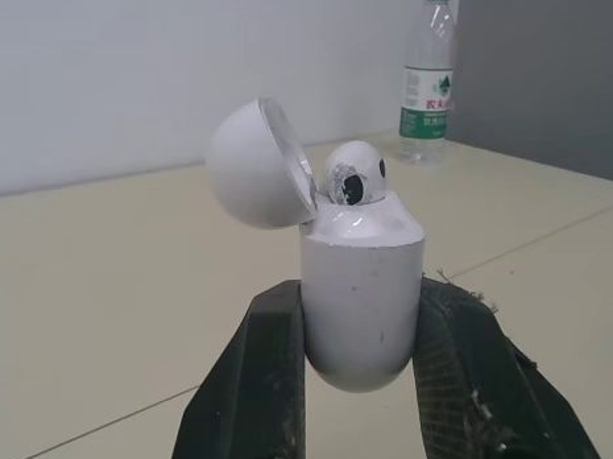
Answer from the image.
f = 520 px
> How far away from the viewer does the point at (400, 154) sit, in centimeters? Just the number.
72.7
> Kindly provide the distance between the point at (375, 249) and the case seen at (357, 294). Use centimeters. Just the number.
0.8
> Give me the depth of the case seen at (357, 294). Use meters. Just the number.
0.079
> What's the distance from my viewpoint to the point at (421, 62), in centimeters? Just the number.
68.0
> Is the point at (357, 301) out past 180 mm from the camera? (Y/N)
N
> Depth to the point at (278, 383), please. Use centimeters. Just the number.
6.5
